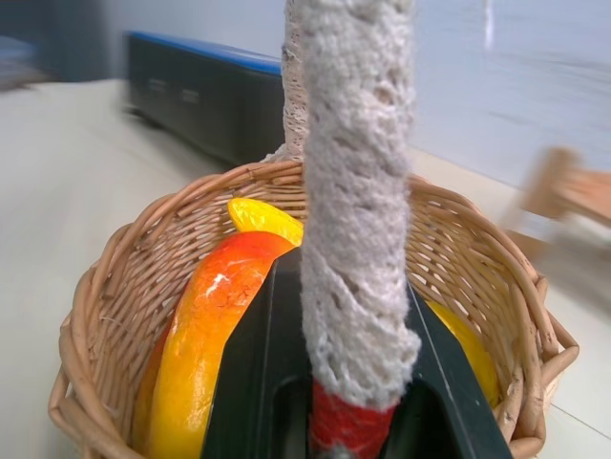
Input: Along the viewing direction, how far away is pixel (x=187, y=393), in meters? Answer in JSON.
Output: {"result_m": 0.145}
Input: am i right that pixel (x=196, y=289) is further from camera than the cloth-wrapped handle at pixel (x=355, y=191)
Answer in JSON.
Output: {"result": true}
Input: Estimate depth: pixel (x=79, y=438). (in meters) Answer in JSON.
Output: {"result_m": 0.100}
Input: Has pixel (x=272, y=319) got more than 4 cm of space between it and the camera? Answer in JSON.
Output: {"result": true}
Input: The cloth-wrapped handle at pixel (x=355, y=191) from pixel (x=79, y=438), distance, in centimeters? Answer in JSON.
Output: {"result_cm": 10.2}
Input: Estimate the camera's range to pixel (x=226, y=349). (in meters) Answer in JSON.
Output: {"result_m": 0.066}
